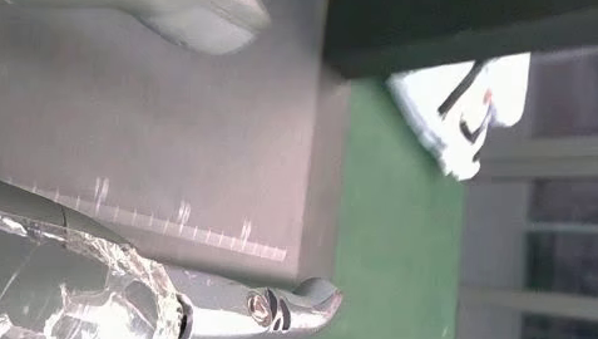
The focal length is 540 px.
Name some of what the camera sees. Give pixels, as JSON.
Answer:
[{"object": "plate", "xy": [104, 124]}]

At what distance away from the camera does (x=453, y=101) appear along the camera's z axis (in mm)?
471

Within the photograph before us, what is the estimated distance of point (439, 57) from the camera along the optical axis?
12.34 inches

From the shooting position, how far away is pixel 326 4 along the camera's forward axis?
33.0 centimetres

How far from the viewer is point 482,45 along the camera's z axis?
29.7 cm
